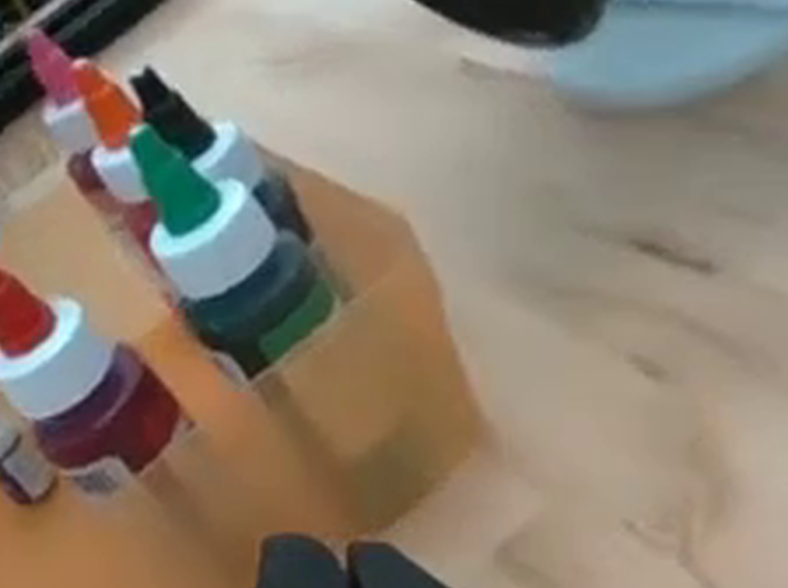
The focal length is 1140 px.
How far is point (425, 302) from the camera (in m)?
0.278
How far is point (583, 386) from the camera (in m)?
0.303
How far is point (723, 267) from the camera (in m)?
0.306
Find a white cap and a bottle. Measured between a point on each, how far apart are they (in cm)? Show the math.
White cap: pixel (208, 257), depth ≈ 26.1 cm
Bottle: pixel (75, 379), depth ≈ 25.9 cm
Offset in the image plane ≈ 4.1 cm
Depth offset = 26.1 - 25.9 = 0.2 cm
Distance = √(offset in the image plane² + depth offset²) = √(4.1² + 0.2²) = 4.1 cm
